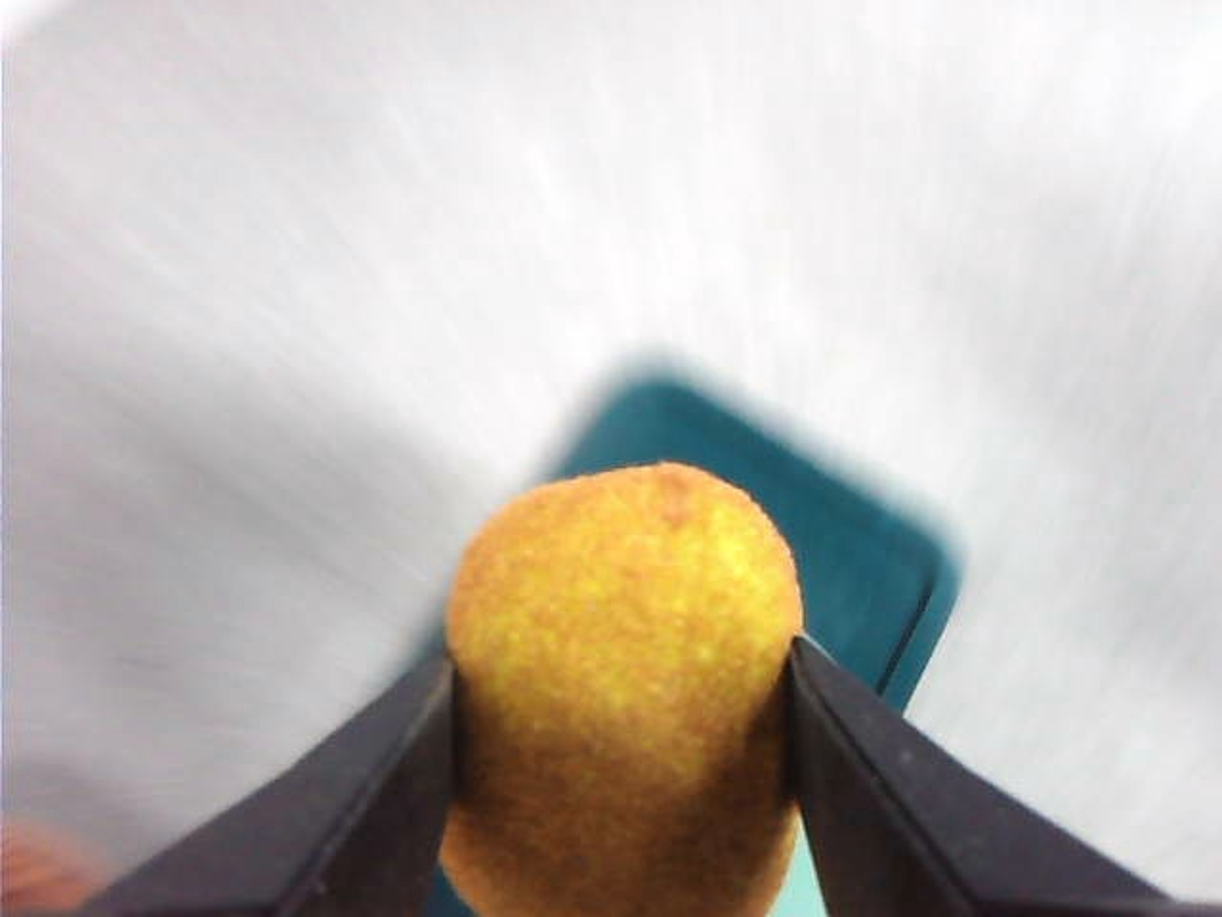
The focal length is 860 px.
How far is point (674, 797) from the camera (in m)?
0.104
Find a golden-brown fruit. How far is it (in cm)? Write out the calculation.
Location: (625, 602)
Edge pixels: (459, 687), (782, 695)
Apparent span = sqrt((782 - 459)^2 + (695 - 687)^2) = 323 px
True span ≈ 4.1 cm
Depth = focal length * true span / apparent span = 860 * 4.1 / 323 = 10.9 cm
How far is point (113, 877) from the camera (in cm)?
28.7
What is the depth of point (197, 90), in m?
0.412
